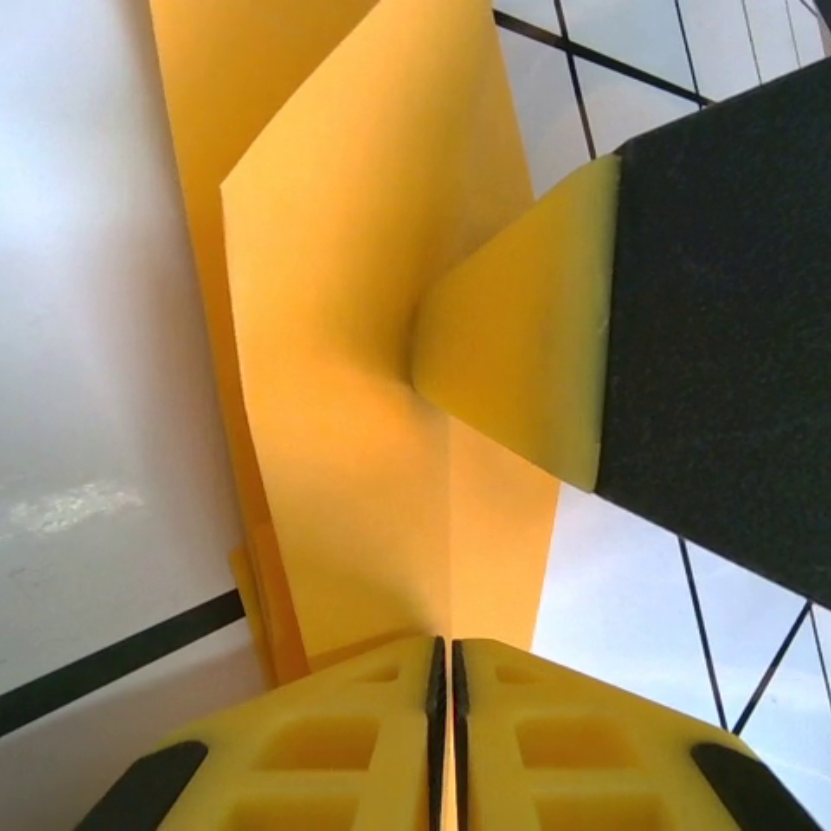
**Question:** relative position of the thin orange-yellow paper sheet seen at (x=411, y=527) wrt fingertips in gripper coords
**Answer:** 0.6 cm to the left, 0.8 cm up, 2.2 cm forward.

